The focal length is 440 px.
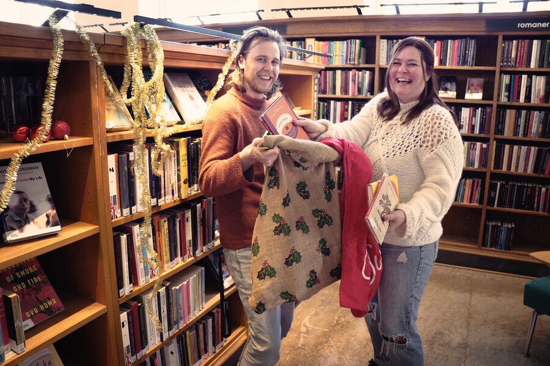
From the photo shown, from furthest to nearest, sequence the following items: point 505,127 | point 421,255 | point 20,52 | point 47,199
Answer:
point 505,127 > point 421,255 > point 47,199 > point 20,52

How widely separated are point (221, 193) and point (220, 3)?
3.98m

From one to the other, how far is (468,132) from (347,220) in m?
2.59

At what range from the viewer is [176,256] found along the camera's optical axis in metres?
1.85

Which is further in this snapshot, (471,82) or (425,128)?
(471,82)

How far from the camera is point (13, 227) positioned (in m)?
1.25

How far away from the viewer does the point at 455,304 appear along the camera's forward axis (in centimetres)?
300

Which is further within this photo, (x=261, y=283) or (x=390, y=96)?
(x=390, y=96)

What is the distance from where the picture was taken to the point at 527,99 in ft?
11.1

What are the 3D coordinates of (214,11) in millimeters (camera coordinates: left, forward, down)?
(686, 4914, -1940)

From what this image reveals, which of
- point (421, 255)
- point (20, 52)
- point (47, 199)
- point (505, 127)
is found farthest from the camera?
point (505, 127)

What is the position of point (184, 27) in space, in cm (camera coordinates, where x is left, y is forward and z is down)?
(32, 155, -55)

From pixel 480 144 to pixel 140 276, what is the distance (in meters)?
2.98

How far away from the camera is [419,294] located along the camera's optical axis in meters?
1.64

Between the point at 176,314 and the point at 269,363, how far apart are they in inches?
18.5

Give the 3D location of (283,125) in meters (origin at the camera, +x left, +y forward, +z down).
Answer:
(-0.03, 1.44, -0.19)

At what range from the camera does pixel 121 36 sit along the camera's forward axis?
1.36 metres

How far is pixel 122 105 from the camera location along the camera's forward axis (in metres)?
1.42

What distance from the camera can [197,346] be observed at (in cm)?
208

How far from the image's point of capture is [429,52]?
163 centimetres

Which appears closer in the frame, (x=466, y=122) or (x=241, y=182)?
(x=241, y=182)

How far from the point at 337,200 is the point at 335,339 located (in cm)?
139

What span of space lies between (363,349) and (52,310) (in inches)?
66.0
